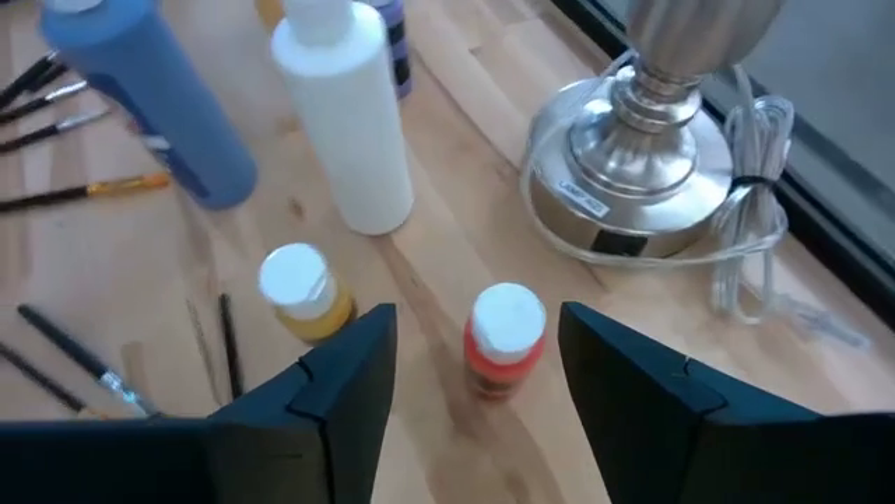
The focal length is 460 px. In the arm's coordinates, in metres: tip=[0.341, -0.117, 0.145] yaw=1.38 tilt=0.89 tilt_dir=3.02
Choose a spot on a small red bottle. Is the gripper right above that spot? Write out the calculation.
Small red bottle: pixel (505, 328)
Going straight down, the gripper lands at: (489, 428)
Error right in the picture ≈ 0.006 m
Error up in the picture ≈ 0.020 m
Picture right, in the arm's axes = (cos(yaw), sin(yaw)) = (cos(1.38), sin(1.38)) = (0.190, 0.982)
Picture up, in the arm's axes = (-sin(yaw), cos(yaw)) = (-0.982, 0.190)
Move = error right · picture right + error up · picture up = 0.006 · (0.190, 0.982) + 0.020 · (-0.982, 0.190) = (-0.019, 0.010) m
Goal = tip + move = (0.341, -0.117) + (-0.019, 0.010) = (0.322, -0.107) m
Length of the move = √((-0.019)² + 0.010²) = 0.021 m
Lined up (within 0.02 m)? 0.021 ≥ 0.02, so no
